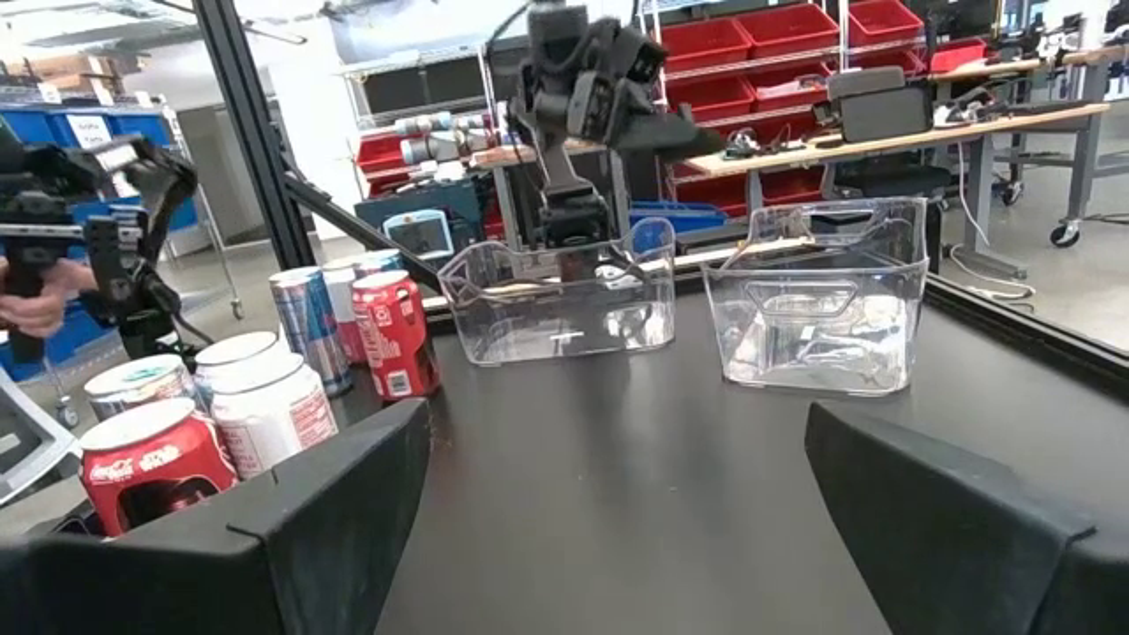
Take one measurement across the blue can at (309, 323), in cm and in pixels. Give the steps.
True span ≈ 14.0 cm
Edge pixels: (292, 270), (333, 394)
Span in pixels = √((333 - 292)² + (394 - 270)²) = 131 px
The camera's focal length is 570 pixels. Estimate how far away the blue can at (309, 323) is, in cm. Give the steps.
Distance from the camera = focal length · true span / span in pixels = 570 · 14.0 / 131 = 60.9 cm
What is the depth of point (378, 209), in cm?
269.9
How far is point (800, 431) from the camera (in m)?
0.420
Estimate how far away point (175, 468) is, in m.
0.302
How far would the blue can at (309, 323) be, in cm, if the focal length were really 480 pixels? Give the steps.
Distance from the camera = focal length · true span / span in pixels = 480 · 14.0 / 131 = 51.3 cm
